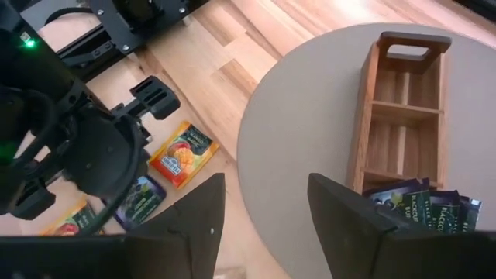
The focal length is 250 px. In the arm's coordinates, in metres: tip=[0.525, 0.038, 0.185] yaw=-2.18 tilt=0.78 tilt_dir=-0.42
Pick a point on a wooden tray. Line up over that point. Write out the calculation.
Wooden tray: at (403, 108)
Going straight down, the gripper lands at: (285, 222)
Gap right in the image ≈ 0.131 m
Gap up in the image ≈ 0.108 m
Image right, in the arm's axes = (cos(yaw), sin(yaw)) = (cos(-2.18), sin(-2.18)) = (-0.572, -0.820)
Image up, in the arm's axes = (-sin(yaw), cos(yaw)) = (0.820, -0.572)
Move = gap right * image right + gap up * image up = 0.131 * (-0.572, -0.820) + 0.108 * (0.820, -0.572) = (0.014, -0.169) m
New position = tip + move = (0.525, 0.038) + (0.014, -0.169) = (0.539, -0.131) m
Distance to move = sqrt(0.014^2 + (-0.169)^2) = 0.170 m
Lined up before moving (within 0.02 m)? 0.170 >= 0.02, so no
